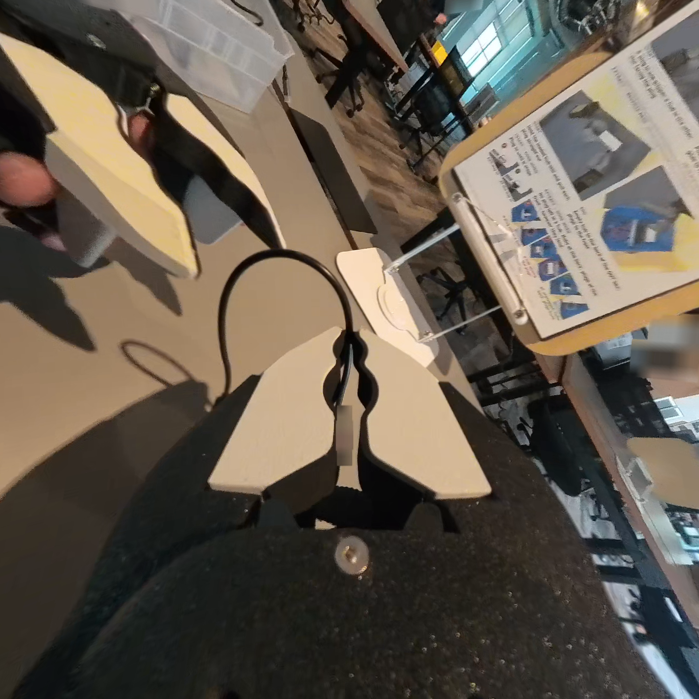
range to the spot at pixel [434, 191] = 408.7 centimetres
measured depth of the spot at pixel [271, 330] = 31.0 centimetres
measured depth of the spot at pixel [183, 547] = 5.4 centimetres
distance from camera to the spot at pixel [678, 618] = 149.0 centimetres
the spot at pixel [26, 124] → the spot at pixel [434, 191] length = 470.6 centimetres
the spot at pixel [473, 333] or the spot at pixel [26, 124] in front = the spot at pixel [26, 124]
the spot at pixel [143, 287] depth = 23.9 centimetres
